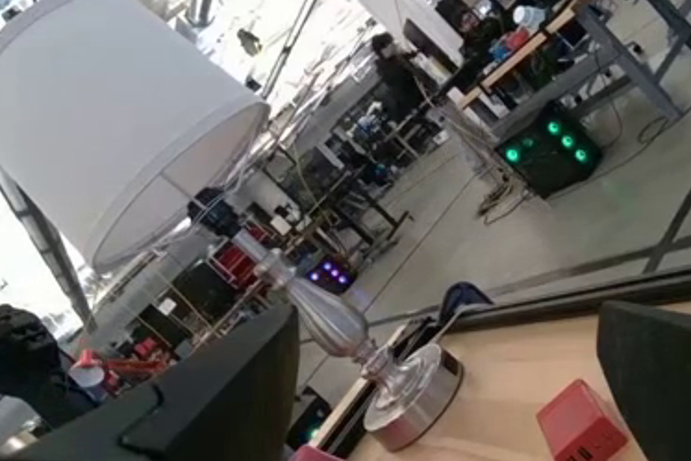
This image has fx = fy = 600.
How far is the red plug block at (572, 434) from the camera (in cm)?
39.4
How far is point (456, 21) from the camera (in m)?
3.47
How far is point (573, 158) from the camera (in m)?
3.42
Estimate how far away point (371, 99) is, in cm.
495.3
